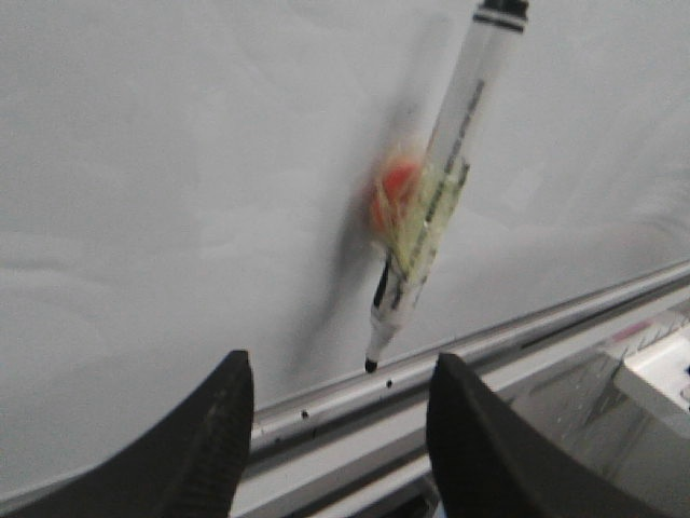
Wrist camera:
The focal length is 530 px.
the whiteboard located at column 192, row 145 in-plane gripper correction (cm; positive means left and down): +3.7, -4.7
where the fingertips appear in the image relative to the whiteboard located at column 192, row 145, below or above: below
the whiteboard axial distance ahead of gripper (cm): 3.6
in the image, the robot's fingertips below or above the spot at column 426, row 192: below
